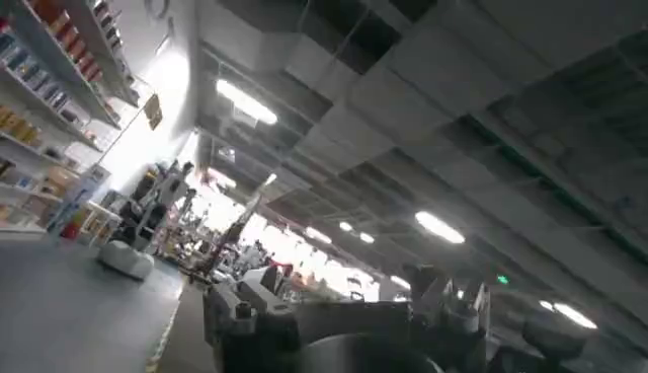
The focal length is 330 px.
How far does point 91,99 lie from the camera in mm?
2572

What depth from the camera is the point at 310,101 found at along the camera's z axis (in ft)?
15.852

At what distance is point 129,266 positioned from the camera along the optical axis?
356.0 centimetres

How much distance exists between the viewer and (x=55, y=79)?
7.368 feet

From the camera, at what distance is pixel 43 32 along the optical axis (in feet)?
5.761

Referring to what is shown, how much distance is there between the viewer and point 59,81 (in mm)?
2283

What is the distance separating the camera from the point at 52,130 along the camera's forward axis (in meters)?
2.596

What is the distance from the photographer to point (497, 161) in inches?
153.22
